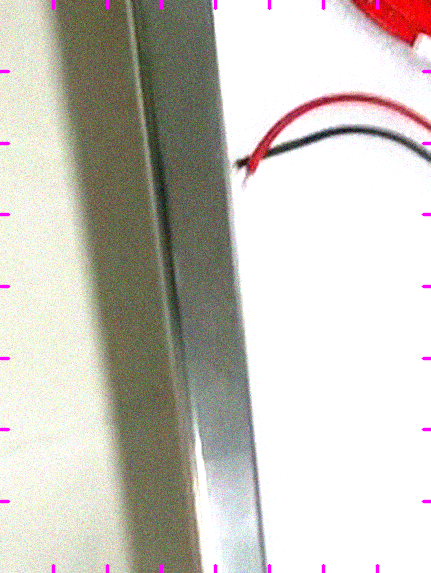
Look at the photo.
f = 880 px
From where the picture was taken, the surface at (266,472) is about 19.3 cm away.
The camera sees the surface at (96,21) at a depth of 14.8 cm.
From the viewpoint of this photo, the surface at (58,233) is 15.8 cm away.
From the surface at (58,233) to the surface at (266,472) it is 7.2 cm.
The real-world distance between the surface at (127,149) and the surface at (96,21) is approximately 2.4 cm.
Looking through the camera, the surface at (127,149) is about 15.8 cm away.
